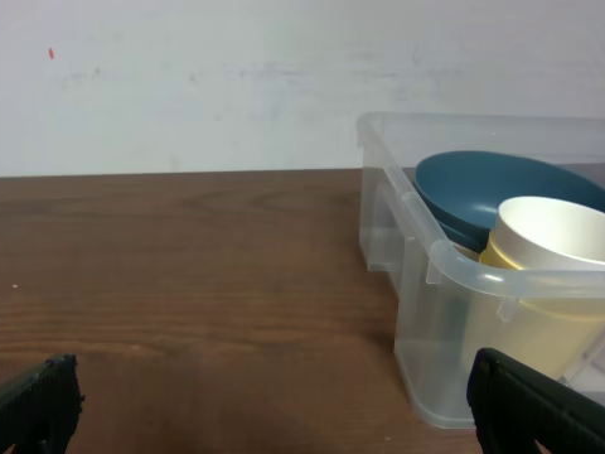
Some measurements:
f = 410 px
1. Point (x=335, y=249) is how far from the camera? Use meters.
~0.449 m
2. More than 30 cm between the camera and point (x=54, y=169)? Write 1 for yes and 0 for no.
1
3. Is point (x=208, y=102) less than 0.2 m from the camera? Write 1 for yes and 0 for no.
0
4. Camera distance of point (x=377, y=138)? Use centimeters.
~34.5 cm
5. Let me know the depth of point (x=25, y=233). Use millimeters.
~432 mm
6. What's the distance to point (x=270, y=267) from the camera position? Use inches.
~16.2 in
